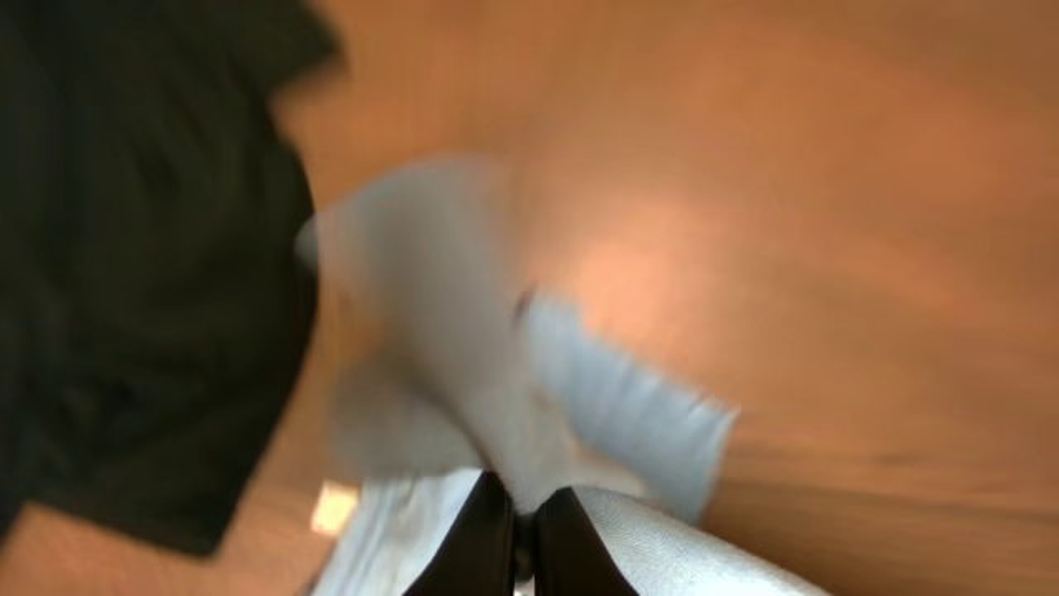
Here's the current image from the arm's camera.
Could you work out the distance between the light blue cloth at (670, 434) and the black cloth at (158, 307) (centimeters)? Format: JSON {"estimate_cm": 30}
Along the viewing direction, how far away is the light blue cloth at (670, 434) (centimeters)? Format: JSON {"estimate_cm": 33}
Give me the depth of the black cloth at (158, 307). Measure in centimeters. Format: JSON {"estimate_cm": 30}
